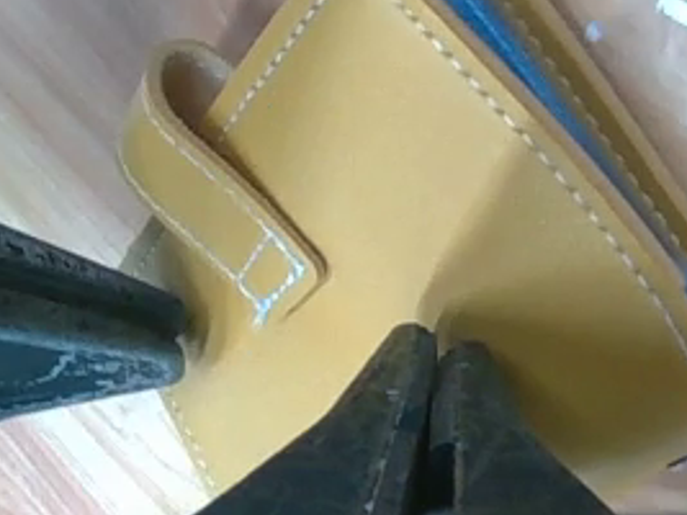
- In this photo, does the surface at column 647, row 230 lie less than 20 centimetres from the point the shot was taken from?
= yes
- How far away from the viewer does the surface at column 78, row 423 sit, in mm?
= 245
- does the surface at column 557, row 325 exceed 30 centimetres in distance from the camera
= no
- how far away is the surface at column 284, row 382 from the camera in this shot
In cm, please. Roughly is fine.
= 17
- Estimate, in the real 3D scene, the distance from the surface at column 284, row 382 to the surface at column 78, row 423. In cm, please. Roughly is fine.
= 9
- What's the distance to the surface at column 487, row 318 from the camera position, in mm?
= 139
